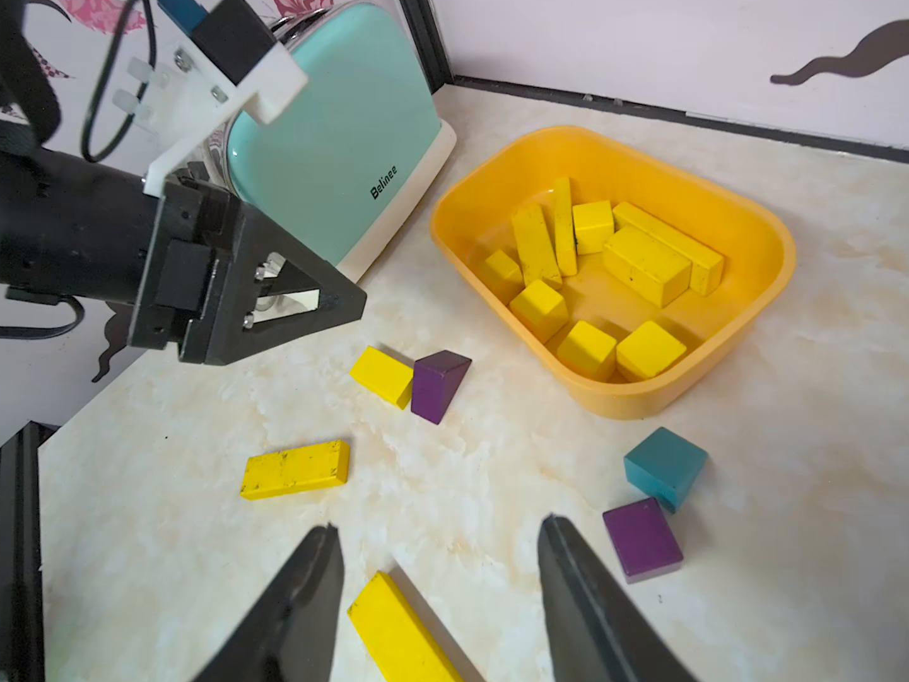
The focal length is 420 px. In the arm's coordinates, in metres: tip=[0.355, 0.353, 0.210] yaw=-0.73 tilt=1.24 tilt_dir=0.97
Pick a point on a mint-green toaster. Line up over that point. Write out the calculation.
Mint-green toaster: pixel (339, 168)
Going straight down, the gripper lands at: (561, 656)
Error right in the picture ≈ -0.130 m
Error up in the picture ≈ 0.334 m
Picture right, in the arm's axes = (cos(yaw), sin(yaw)) = (cos(-0.73), sin(-0.73)) = (0.745, -0.667)
Picture up, in the arm's axes = (-sin(yaw), cos(yaw)) = (0.667, 0.745)
Move = error right × picture right + error up × picture up = -0.130 × (0.745, -0.667) + 0.334 × (0.667, 0.745) = (0.126, 0.336) m
Target = tip + move = (0.355, 0.353) + (0.126, 0.336) = (0.481, 0.689) m
Length of the move = √(0.126² + 0.336²) = 0.359 m
Lined up before the move (within 0.02 m)? 0.359 ≥ 0.02, so no
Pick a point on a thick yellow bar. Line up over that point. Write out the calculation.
Thick yellow bar: pixel (310, 467)
Going straight down, the gripper lands at: (561, 656)
Error right in the picture ≈ -0.172 m
Error up in the picture ≈ 0.112 m
Picture right, in the arm's axes = (cos(yaw), sin(yaw)) = (cos(-0.73), sin(-0.73)) = (0.745, -0.667)
Picture up, in the arm's axes = (-sin(yaw), cos(yaw)) = (0.667, 0.745)
Move = error right × picture right + error up × picture up = -0.172 × (0.745, -0.667) + 0.112 × (0.667, 0.745) = (-0.053, 0.198) m
Target = tip + move = (0.355, 0.353) + (-0.053, 0.198) = (0.302, 0.551) m
Length of the move = √((-0.053)² + 0.198²) = 0.205 m
Lined up before the move (within 0.02 m)? 0.205 ≥ 0.02, so no
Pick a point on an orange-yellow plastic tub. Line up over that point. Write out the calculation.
Orange-yellow plastic tub: pixel (612, 173)
Going straight down, the gripper lands at: (561, 656)
Error right in the picture ≈ 0.106 m
Error up in the picture ≈ 0.294 m
Picture right, in the arm's axes = (cos(yaw), sin(yaw)) = (cos(-0.73), sin(-0.73)) = (0.745, -0.667)
Picture up, in the arm's axes = (-sin(yaw), cos(yaw)) = (0.667, 0.745)
Move = error right × picture right + error up × picture up = 0.106 × (0.745, -0.667) + 0.294 × (0.667, 0.745) = (0.275, 0.148) m
Target = tip + move = (0.355, 0.353) + (0.275, 0.148) = (0.630, 0.501) m
Length of the move = √(0.275² + 0.148²) = 0.312 m
Lined up before the move (within 0.02 m)? 0.312 ≥ 0.02, so no
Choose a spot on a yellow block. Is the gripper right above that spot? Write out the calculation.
Yellow block: pixel (414, 664)
Going straight down, the gripper lands at: (561, 656)
Error right in the picture ≈ -0.079 m
Error up in the picture ≈ -0.003 m
Picture right, in the arm's axes = (cos(yaw), sin(yaw)) = (cos(-0.73), sin(-0.73)) = (0.745, -0.667)
Picture up, in the arm's axes = (-sin(yaw), cos(yaw)) = (0.667, 0.745)
Move = error right × picture right + error up × picture up = -0.079 × (0.745, -0.667) + (-0.003) × (0.667, 0.745) = (-0.061, 0.050) m
Target = tip + move = (0.355, 0.353) + (-0.061, 0.050) = (0.294, 0.403) m
Length of the move = √((-0.061)² + 0.050²) = 0.079 m
Lined up (within 0.02 m)? 0.079 ≥ 0.02, so no
